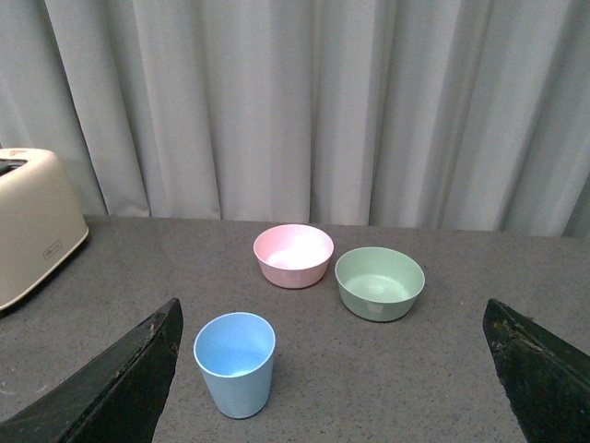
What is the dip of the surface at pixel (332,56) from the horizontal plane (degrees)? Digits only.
90
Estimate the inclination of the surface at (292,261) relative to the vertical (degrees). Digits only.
78
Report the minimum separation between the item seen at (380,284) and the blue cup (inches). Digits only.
5
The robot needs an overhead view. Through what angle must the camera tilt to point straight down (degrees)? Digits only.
60
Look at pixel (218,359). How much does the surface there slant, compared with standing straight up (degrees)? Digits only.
12
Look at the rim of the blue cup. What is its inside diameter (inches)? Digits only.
3
